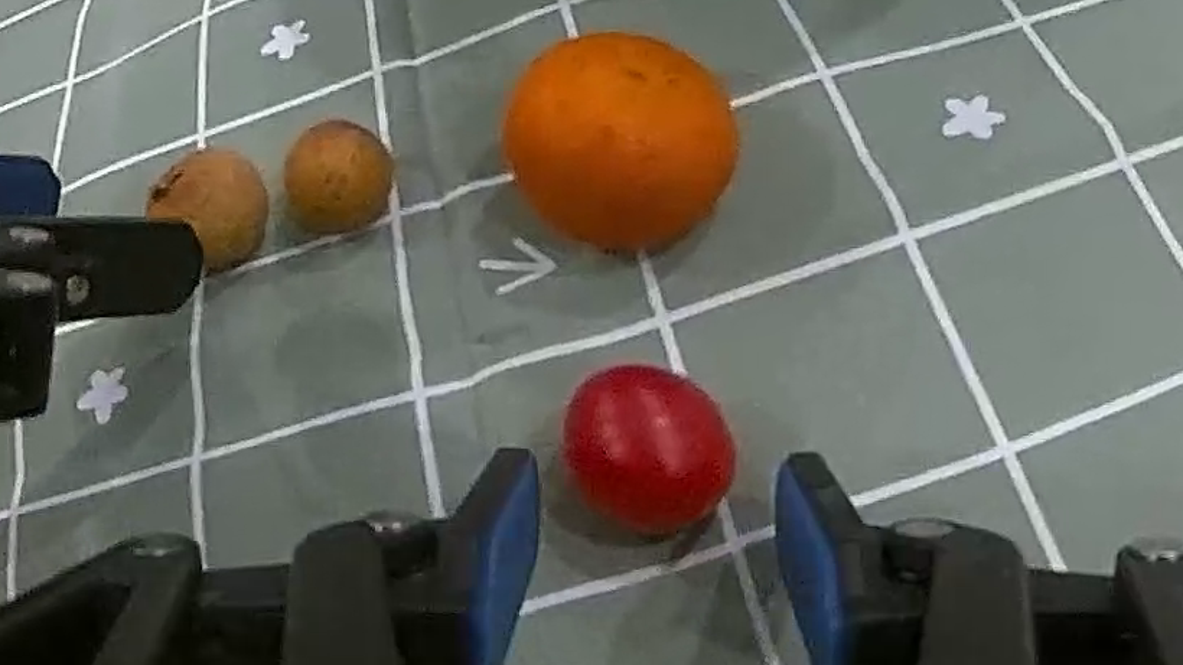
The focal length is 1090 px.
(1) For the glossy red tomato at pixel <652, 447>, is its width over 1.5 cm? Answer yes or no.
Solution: yes
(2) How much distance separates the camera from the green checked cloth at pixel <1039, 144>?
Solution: 21.4 cm
